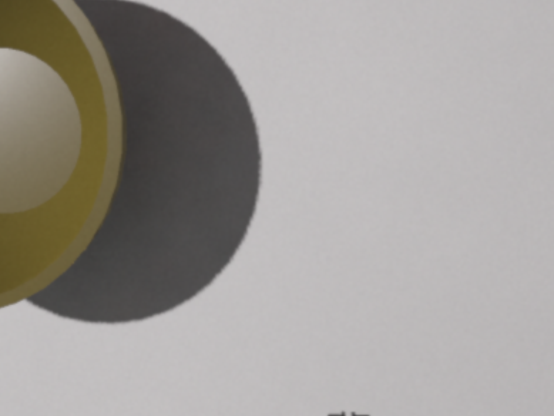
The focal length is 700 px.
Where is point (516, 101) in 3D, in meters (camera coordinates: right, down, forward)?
(0.057, -0.025, 0.165)

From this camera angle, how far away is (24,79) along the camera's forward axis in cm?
17.3

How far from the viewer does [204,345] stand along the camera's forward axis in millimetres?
179

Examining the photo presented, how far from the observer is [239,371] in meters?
0.179

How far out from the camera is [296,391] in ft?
0.583

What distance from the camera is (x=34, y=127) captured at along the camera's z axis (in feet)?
0.571

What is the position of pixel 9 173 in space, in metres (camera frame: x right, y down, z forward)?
(-0.067, -0.009, 0.176)

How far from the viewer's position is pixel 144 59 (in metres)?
0.174

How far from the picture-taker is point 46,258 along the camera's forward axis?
0.160 metres

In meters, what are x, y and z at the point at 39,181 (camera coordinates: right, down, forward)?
(-0.059, -0.007, 0.175)

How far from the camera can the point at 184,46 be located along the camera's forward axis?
0.565 feet

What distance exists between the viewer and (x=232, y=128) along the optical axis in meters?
0.173

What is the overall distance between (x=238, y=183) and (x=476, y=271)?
0.204 ft
